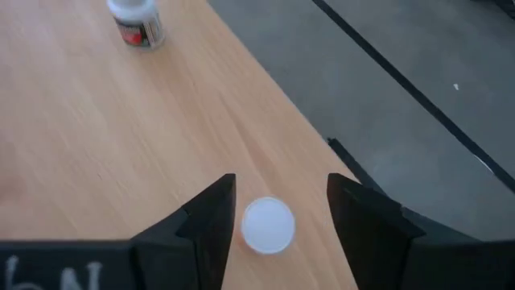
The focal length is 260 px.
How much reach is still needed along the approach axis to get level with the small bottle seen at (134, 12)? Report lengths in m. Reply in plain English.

The remaining forward travel before the fingers are even with the small bottle seen at (134, 12) is 0.120 m.

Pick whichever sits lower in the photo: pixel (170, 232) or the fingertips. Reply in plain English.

Pixel (170, 232) is lower in the photo.

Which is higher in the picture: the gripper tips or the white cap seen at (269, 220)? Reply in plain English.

The gripper tips are higher in the picture.

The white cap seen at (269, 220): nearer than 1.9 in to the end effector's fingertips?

yep

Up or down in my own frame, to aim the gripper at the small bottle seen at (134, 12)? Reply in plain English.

For pointing at the small bottle seen at (134, 12), the required vertical shift in the end effector's frame is up.

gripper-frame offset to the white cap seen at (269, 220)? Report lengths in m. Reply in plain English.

The TCP reaches the white cap seen at (269, 220) after a tool-frame translation of 0.004 m left, 0.023 m down and 0.011 m forward.

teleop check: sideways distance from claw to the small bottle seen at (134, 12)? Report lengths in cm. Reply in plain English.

The arm's lateral step to align the jaws with the small bottle seen at (134, 12) is 10.1 cm left.

